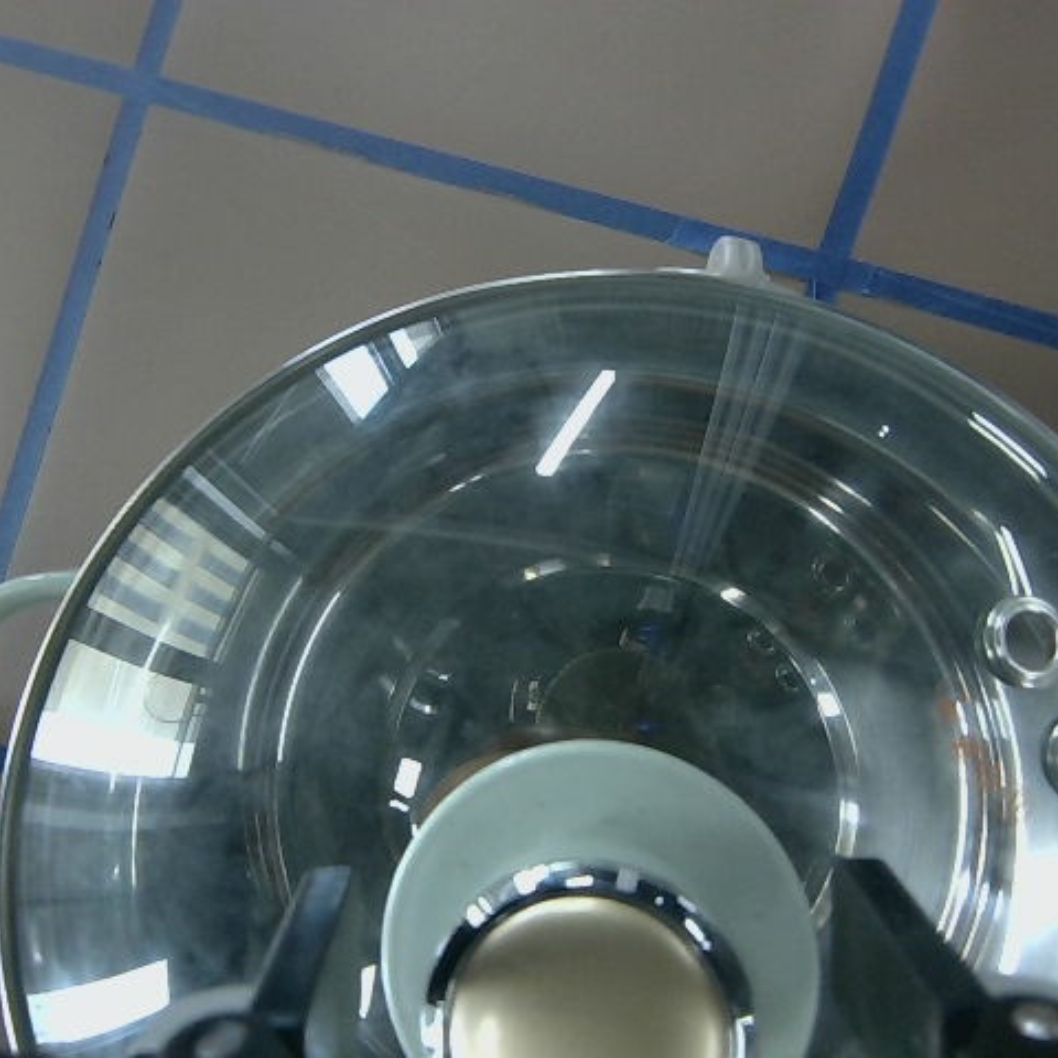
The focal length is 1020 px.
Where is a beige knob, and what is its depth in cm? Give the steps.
Pixel: (580, 975)
Edges: (457, 976), (713, 976)
Size in the image = 713 - 457 = 256 px
Physical size: about 3.5 cm
Depth = focal length * physical size / size in the image = 1020 * 3.5 / 256 = 13.9 cm
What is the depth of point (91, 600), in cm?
20.3
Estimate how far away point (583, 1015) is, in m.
0.137
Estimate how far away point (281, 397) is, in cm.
20.2
